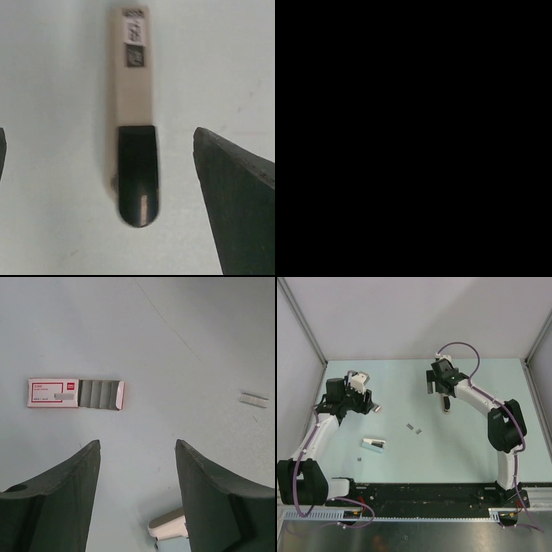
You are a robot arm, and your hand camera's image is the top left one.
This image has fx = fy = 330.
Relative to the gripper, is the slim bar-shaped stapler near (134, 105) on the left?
no
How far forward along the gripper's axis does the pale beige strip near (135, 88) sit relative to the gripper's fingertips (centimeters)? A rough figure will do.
6 centimeters more.
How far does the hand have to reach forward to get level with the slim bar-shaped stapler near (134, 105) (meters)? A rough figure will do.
Something like 0.05 meters.
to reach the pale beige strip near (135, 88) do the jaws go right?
yes
